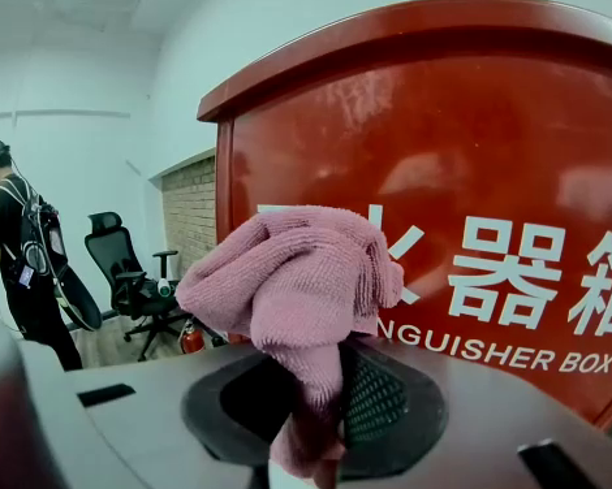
1. Which is the far one, the spot at pixel (382, 116) or the red box at (494, 152)? Answer in a sentence.
In this photo, of the spot at pixel (382, 116) and the red box at (494, 152), the more distant one is the spot at pixel (382, 116).
2. From the camera's point of view, is the spot at pixel (237, 328) or the spot at pixel (442, 160) farther away? Answer in a sentence.
Comparing the spot at pixel (237, 328) and the spot at pixel (442, 160), the more distant object is the spot at pixel (237, 328).
3. Is distance camera to the pink cloth at (293, 275) smaller than 0.1 meters? Yes or no?
Yes
4. Does the gap between the lens and the spot at pixel (370, 102) exceed 0.2 meters? Yes or no?
No
